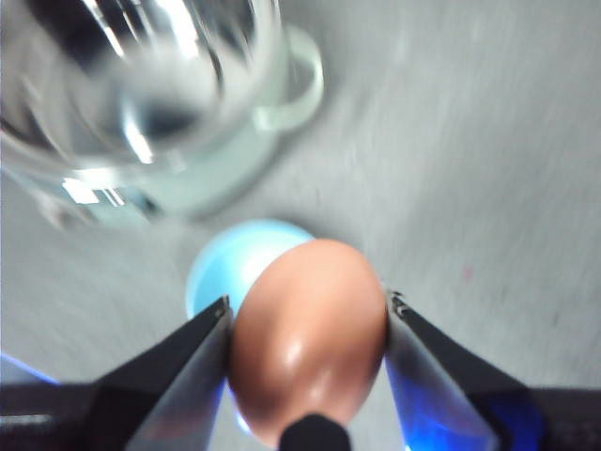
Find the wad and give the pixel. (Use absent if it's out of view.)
absent
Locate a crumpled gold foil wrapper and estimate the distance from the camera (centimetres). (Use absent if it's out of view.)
absent
